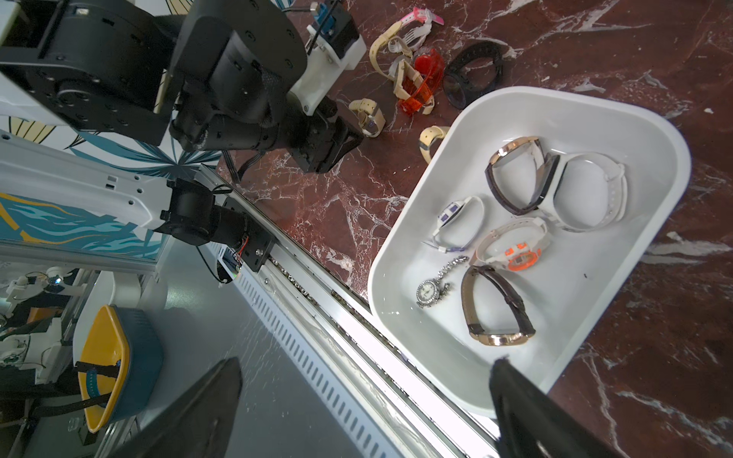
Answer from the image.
Give me the in-plane correction for aiming the gripper at the box located at (642, 178). In centimetres, please. Just the number. Positive means right and down.
[+22.2, -2.8]
How much reach is still needed along the approach axis to get level with the box located at (642, 178)? In centimetres, please. Just the number.
13.6
